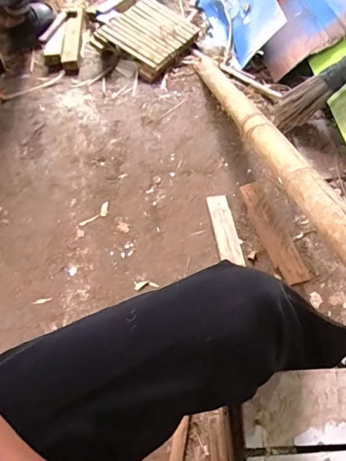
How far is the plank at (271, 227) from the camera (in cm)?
98.8
